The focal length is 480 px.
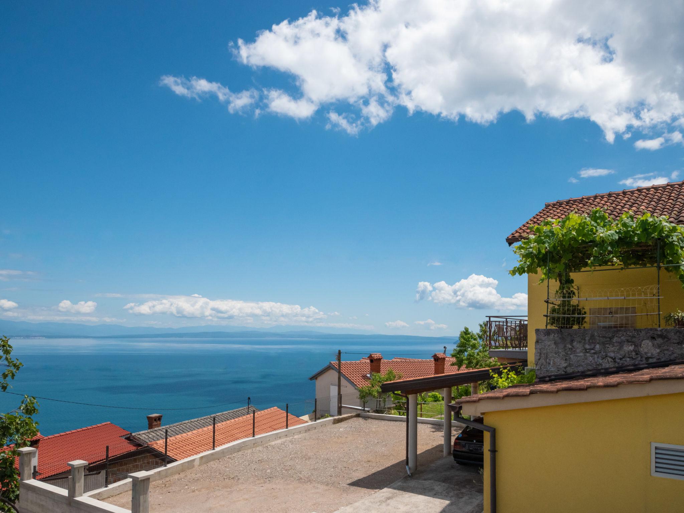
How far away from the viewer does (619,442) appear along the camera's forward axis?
7445mm

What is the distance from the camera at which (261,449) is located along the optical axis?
16656 millimetres

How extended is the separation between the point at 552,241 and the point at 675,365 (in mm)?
3443

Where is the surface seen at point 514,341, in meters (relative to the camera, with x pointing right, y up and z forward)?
(5.92, -2.91, 16.56)

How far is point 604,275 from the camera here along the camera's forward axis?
41.5 ft

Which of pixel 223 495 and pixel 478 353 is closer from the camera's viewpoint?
pixel 223 495

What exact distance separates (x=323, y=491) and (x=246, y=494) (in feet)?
6.43

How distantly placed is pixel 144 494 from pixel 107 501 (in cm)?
314

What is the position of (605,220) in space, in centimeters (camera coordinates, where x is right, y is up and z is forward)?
(588, 80, 1074)

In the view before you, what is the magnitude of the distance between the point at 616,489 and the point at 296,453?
1070 centimetres

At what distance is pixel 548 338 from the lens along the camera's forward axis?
10.5 m

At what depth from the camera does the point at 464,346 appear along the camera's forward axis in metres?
28.8

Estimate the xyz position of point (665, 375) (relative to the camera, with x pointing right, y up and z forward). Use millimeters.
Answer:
(4731, -1740, 7043)

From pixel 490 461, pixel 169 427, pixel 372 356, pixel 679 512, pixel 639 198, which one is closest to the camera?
pixel 679 512

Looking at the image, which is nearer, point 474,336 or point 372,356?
point 474,336

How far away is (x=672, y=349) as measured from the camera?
9.38 meters

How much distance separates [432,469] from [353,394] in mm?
34438

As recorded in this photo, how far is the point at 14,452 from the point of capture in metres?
13.6

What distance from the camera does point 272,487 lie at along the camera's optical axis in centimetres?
1269

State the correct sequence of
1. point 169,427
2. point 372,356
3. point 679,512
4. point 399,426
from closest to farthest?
point 679,512 → point 399,426 → point 169,427 → point 372,356

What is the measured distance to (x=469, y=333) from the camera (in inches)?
1134

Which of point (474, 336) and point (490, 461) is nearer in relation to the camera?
point (490, 461)

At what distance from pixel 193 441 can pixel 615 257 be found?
17.5 m
